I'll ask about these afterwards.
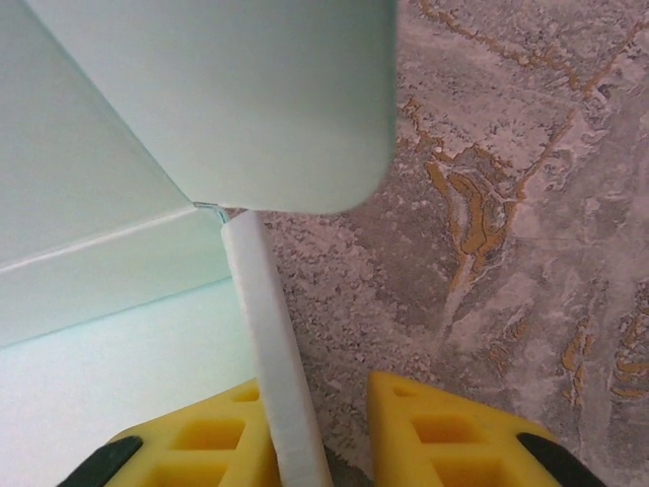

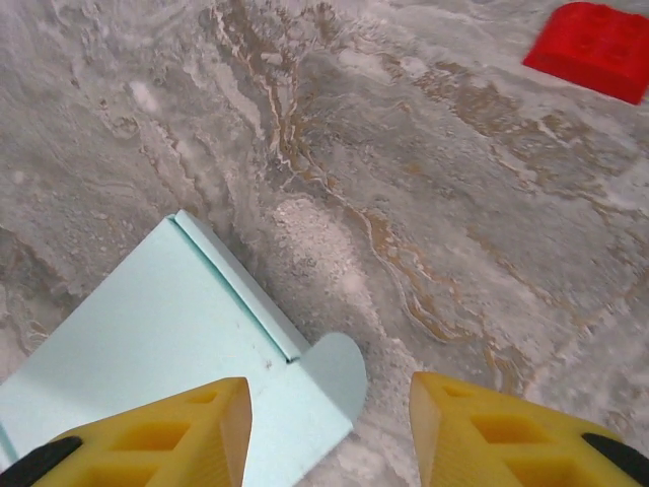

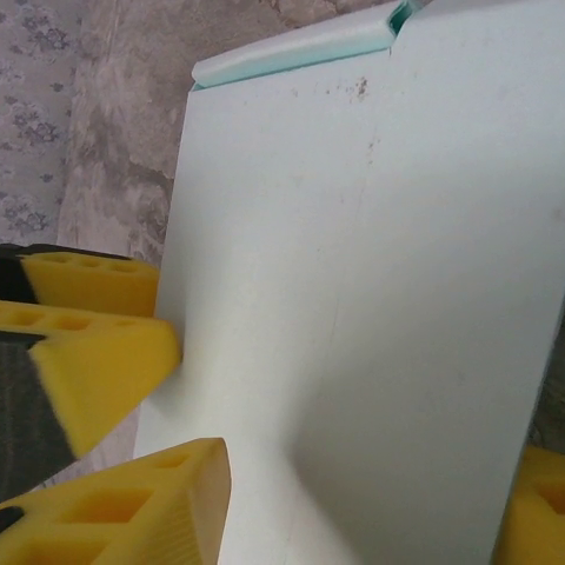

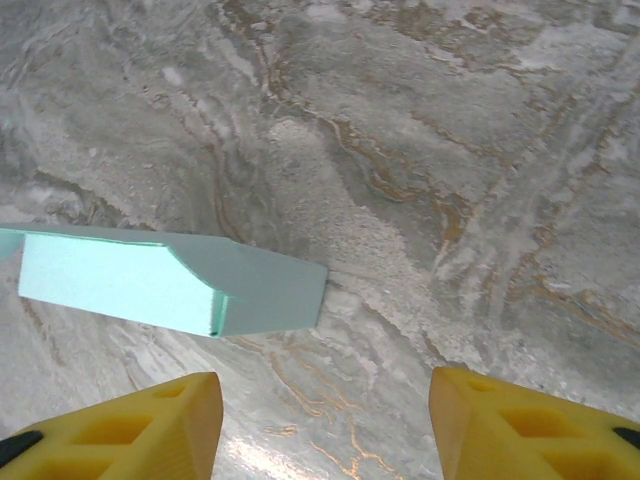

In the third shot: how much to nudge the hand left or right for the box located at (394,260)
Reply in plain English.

It's 0.4 inches to the right.

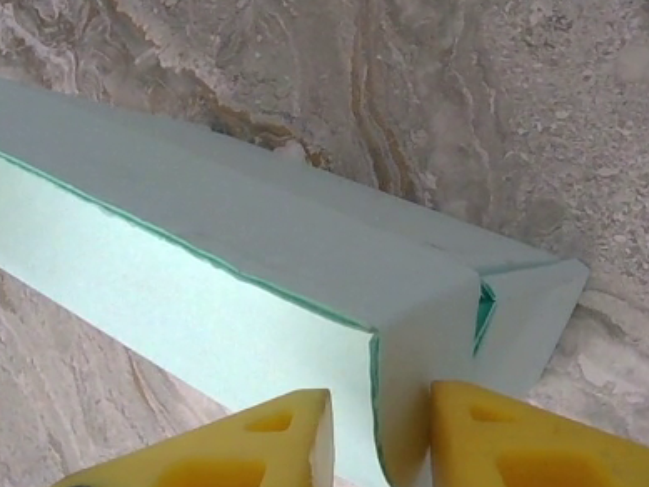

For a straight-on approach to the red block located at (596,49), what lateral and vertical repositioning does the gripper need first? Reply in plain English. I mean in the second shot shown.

The offset is 5.4 inches to the right and 3.0 inches up.

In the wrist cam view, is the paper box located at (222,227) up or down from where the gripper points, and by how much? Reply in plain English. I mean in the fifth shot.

0.4 inches up in the wrist view.

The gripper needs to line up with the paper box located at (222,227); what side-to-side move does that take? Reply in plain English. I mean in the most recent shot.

That's 1.1 inches to the left.

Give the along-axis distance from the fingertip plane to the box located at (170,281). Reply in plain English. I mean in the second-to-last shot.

About 3.4 inches.

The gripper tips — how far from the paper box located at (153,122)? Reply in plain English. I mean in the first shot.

The gap is 2.8 inches.

